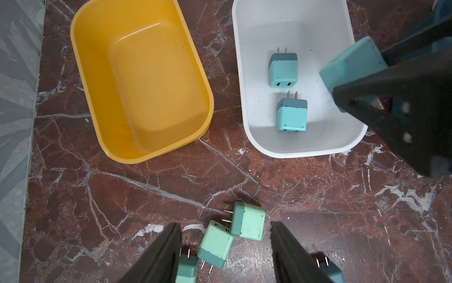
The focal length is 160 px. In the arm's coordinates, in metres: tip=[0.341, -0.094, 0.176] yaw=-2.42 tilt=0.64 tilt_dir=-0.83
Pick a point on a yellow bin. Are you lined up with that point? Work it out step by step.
Yellow bin: pixel (151, 80)
Spot straight below the gripper: (227, 191)
Gap right in the image ≈ -0.134 m
Gap up in the image ≈ 0.181 m
Image right, in the arm's axes = (cos(yaw), sin(yaw)) = (cos(-2.42), sin(-2.42)) = (-0.751, -0.661)
Image up, in the arm's axes = (-sin(yaw), cos(yaw)) = (0.661, -0.751)
Move = gap right × image right + gap up × image up = -0.134 × (-0.751, -0.661) + 0.181 × (0.661, -0.751) = (0.220, -0.047) m
Target = tip + move = (0.341, -0.094) + (0.220, -0.047) = (0.561, -0.141) m
Length of the move = √(0.220² + (-0.047)²) = 0.225 m
Lined up (within 0.02 m)? 0.225 ≥ 0.02, so no
